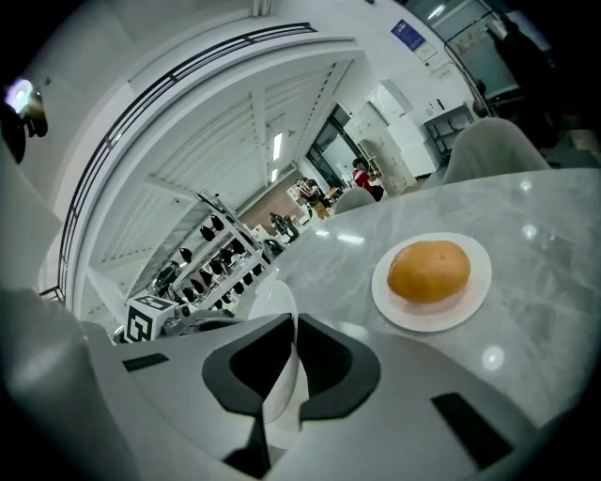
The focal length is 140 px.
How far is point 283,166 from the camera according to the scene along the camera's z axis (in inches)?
185.84

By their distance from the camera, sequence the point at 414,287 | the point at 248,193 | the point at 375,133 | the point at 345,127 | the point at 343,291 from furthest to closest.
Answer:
the point at 248,193 > the point at 345,127 > the point at 375,133 > the point at 343,291 > the point at 414,287

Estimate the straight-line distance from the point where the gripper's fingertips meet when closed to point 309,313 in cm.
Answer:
18.1

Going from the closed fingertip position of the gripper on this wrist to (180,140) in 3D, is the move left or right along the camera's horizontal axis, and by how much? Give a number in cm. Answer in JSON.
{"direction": "left", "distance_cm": 154.9}

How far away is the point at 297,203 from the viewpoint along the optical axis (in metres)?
4.939

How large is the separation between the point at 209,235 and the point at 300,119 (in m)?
3.769

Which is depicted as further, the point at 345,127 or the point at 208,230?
the point at 345,127

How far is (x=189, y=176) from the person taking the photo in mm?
2098

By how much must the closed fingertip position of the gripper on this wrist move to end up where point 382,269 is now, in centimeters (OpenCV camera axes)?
(14.3, -1.4, 9.7)

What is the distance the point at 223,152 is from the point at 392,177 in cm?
345.2

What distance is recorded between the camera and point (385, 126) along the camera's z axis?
180.7cm

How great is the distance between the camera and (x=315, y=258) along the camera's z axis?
45.6cm

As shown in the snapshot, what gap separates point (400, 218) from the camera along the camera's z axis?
28.3 centimetres

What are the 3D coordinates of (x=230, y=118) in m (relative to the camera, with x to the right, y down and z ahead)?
(-1.045, -1.981, 1.677)

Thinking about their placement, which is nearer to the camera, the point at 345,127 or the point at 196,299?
the point at 196,299

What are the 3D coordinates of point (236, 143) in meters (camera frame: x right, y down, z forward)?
(-1.209, -2.018, 2.347)

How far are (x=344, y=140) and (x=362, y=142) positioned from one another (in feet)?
4.902

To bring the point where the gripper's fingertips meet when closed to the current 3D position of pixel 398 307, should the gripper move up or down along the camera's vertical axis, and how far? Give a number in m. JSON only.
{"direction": "down", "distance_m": 0.024}

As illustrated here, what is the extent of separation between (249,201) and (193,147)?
10.918 feet

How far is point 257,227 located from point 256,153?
103.61 inches

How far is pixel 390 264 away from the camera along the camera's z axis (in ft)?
0.657

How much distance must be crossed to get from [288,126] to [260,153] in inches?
41.11

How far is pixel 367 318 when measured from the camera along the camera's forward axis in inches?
6.67

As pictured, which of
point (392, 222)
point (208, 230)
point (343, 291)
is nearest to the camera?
point (343, 291)

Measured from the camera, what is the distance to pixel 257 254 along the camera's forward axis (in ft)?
4.472

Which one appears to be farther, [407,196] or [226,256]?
[226,256]

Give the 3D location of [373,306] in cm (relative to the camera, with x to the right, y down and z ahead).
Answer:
(10.8, 8.8, 17.8)
